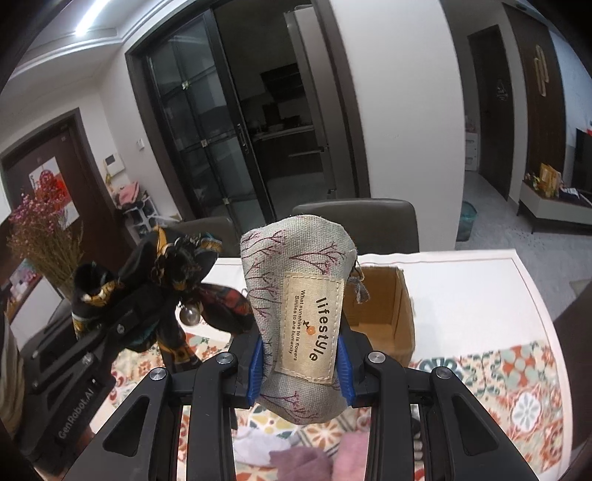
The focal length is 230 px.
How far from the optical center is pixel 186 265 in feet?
0.390

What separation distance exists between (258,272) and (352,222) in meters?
0.555

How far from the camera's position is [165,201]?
5.794ft

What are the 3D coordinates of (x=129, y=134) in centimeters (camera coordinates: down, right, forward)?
(-105.5, -149.8, 137.4)

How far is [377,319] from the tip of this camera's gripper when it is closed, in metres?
0.318

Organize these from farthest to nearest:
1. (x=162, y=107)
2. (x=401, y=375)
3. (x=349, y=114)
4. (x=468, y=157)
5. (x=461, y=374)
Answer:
1. (x=468, y=157)
2. (x=162, y=107)
3. (x=349, y=114)
4. (x=461, y=374)
5. (x=401, y=375)

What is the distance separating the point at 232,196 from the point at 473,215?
6.221 feet

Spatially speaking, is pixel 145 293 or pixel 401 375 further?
pixel 145 293

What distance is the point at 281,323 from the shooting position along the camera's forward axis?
9.7 centimetres

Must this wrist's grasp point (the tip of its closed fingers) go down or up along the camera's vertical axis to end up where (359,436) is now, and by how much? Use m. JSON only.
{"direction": "down", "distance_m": 0.209}

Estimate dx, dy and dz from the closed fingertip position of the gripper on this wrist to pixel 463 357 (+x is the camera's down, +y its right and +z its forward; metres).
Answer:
(0.149, 0.293, 0.173)

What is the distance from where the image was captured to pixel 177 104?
1266 mm

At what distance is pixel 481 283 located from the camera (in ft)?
1.334

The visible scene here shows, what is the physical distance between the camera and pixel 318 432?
0.915ft

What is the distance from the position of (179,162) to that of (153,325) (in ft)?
6.286

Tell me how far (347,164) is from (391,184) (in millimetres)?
340

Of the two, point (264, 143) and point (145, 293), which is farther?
point (264, 143)

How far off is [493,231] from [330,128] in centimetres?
167.9

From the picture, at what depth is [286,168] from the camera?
3.343 metres

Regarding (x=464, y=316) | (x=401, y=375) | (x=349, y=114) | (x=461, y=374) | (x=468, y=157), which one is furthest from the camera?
(x=468, y=157)

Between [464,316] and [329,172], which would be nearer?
[464,316]

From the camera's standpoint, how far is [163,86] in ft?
3.818

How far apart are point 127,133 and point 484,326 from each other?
2486 millimetres

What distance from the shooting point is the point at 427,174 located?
43.37 inches

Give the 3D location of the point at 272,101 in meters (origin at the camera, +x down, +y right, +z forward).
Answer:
(-2.350, -0.423, 2.900)

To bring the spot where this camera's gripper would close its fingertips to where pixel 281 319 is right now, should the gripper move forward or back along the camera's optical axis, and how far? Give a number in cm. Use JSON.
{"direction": "back", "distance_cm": 3.2}

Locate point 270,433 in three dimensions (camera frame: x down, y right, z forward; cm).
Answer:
(29.5, -4.9, 29.0)
